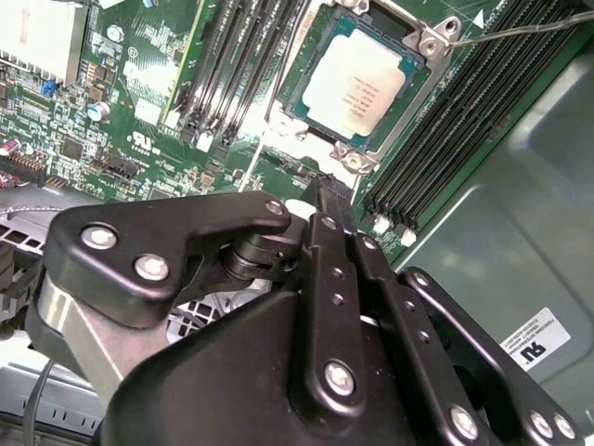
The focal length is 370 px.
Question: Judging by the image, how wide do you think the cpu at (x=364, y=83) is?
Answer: 4.4 cm

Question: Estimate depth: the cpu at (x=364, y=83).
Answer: 18.7 cm

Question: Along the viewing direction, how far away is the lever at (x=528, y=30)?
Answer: 17.3 cm

